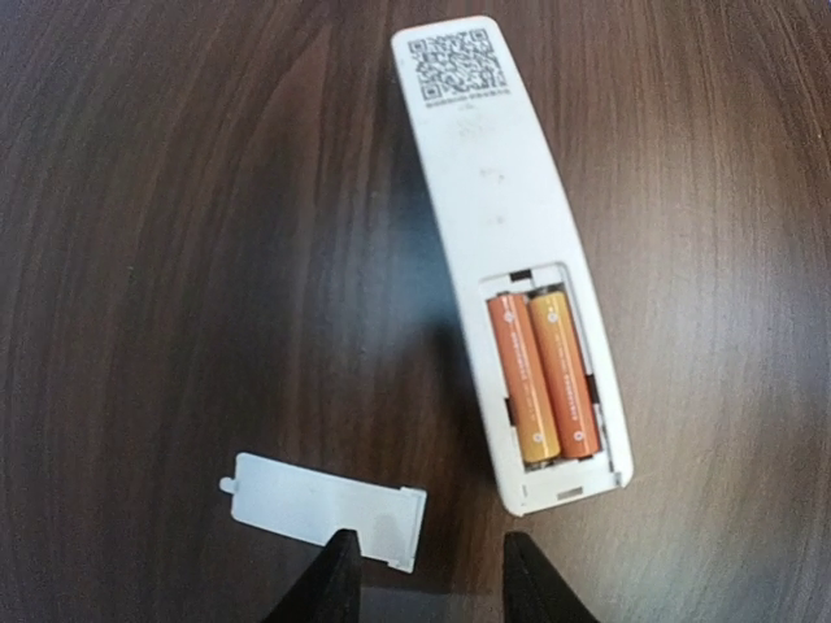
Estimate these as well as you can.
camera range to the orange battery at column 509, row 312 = 10.7 cm
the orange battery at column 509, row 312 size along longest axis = 4.2 cm
